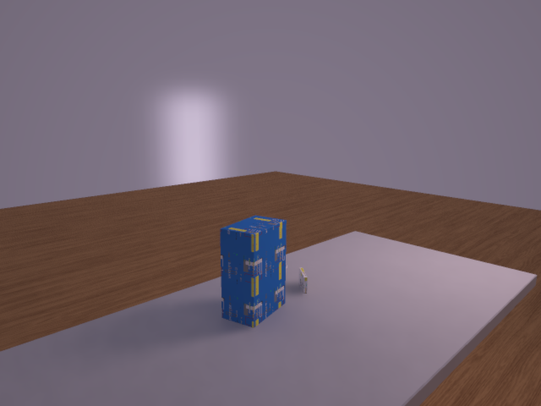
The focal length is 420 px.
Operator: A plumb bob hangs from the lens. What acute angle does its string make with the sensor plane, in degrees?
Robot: 12
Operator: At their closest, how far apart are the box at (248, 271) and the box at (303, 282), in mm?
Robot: 62
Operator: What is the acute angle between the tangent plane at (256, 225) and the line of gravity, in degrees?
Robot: 90
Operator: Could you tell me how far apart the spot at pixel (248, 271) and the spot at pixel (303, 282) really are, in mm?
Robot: 201
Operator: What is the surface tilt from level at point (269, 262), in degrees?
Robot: 90
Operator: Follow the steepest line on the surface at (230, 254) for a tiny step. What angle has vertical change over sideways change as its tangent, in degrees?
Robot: 90
